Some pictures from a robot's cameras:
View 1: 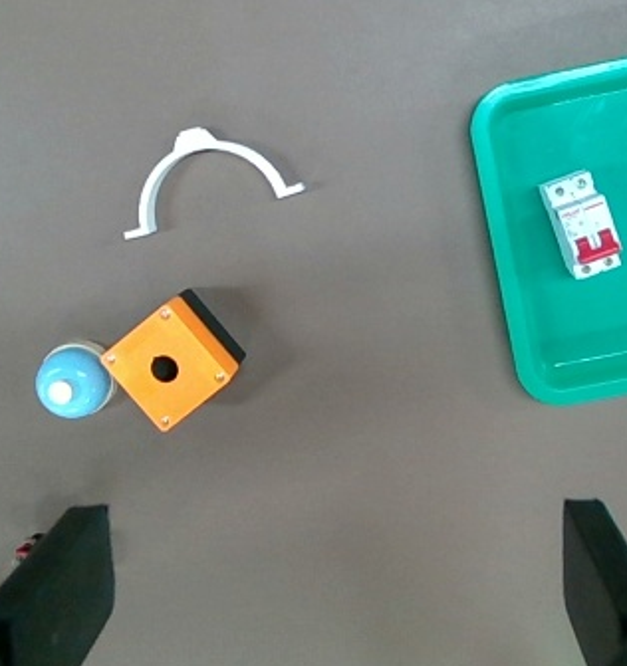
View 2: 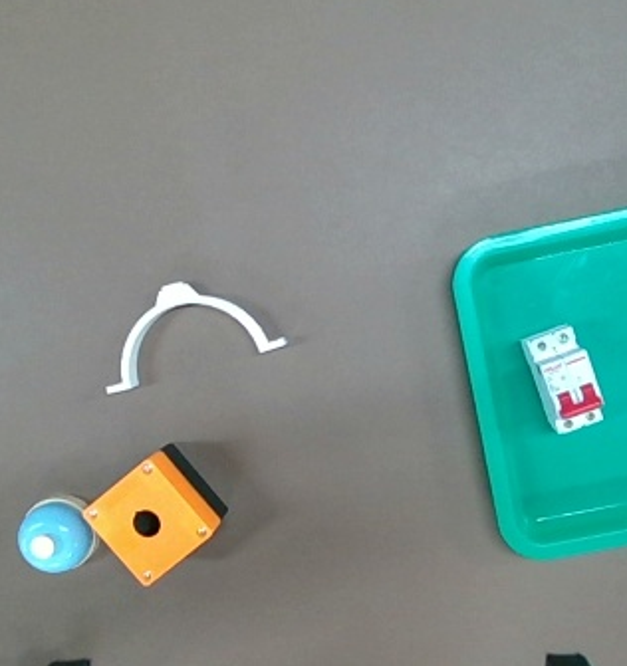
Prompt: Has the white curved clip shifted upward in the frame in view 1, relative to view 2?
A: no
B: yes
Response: B

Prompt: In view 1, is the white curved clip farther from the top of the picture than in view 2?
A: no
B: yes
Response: A

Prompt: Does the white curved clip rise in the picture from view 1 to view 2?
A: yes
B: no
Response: B

